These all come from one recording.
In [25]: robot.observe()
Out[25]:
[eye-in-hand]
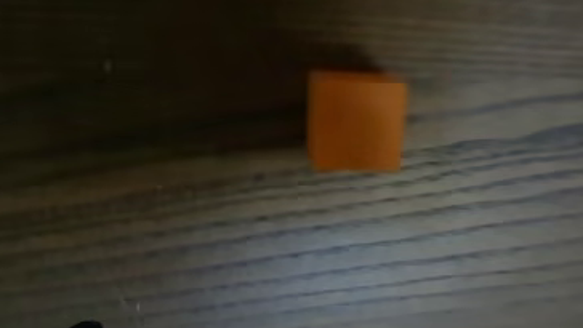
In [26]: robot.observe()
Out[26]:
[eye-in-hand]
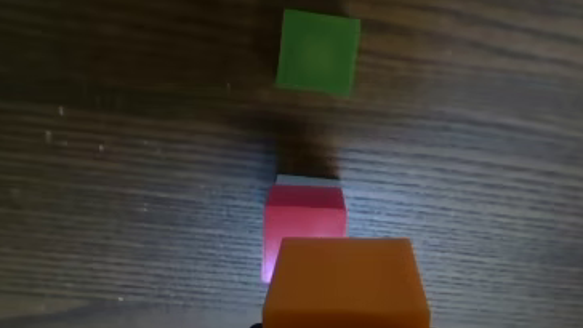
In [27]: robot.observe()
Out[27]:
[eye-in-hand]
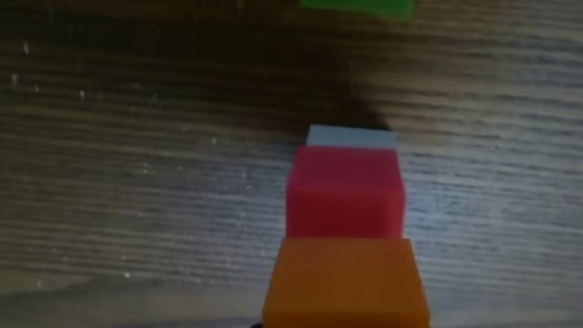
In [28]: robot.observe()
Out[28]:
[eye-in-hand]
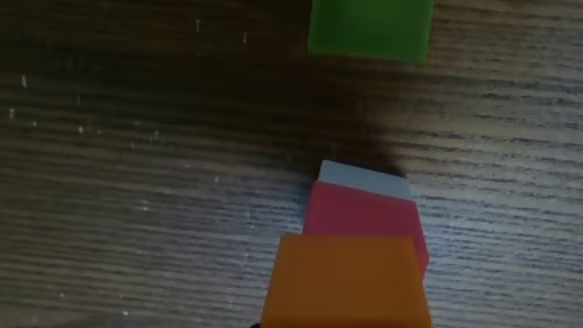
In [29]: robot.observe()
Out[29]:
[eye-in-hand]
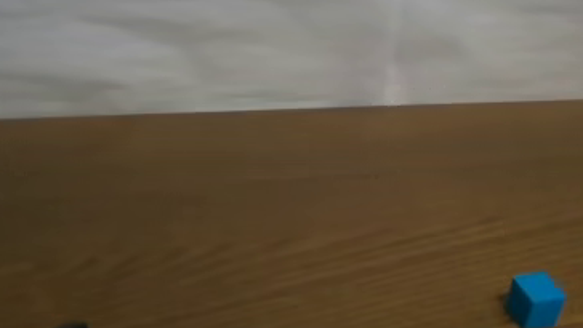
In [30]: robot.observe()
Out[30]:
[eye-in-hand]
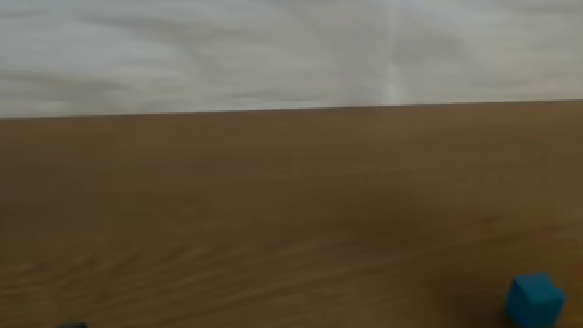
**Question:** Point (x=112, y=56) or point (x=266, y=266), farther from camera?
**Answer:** Point (x=112, y=56)

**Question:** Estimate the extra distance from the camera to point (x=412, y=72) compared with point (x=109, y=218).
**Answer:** Approximately 22.2 centimetres

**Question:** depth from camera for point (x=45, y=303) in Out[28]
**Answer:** Approximately 18.1 centimetres

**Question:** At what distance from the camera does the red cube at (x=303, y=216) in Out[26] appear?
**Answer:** Approximately 16.2 centimetres

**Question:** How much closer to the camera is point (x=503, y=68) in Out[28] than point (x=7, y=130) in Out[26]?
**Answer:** 7.4 centimetres

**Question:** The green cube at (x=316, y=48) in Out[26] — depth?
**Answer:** Approximately 17.3 centimetres

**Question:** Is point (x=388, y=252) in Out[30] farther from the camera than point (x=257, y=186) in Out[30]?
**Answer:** No

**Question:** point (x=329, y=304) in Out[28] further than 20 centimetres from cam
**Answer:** No

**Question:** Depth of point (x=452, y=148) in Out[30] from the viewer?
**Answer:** Approximately 57.2 centimetres

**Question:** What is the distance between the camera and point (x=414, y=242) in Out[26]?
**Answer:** Approximately 21.4 centimetres

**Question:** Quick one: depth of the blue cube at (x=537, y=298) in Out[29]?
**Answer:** Approximately 32.6 centimetres

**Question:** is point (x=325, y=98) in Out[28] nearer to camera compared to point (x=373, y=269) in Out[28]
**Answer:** No

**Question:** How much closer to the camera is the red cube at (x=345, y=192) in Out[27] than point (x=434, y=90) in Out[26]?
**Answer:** 8.9 centimetres

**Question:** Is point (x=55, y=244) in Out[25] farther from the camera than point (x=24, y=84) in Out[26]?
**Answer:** No

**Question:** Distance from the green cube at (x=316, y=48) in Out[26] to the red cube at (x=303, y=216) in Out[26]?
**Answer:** Approximately 5.6 centimetres

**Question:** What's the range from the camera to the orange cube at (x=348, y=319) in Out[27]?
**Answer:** Approximately 8.0 centimetres

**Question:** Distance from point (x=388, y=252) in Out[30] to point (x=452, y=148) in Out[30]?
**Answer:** Approximately 21.5 centimetres

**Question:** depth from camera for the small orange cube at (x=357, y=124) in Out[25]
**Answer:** Approximately 14.4 centimetres

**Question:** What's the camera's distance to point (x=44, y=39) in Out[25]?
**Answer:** Approximately 16.0 centimetres

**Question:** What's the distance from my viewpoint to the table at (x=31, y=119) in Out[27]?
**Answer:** Approximately 16.7 centimetres

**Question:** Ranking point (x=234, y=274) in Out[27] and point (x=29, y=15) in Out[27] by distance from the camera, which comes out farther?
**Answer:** Point (x=234, y=274) in Out[27]

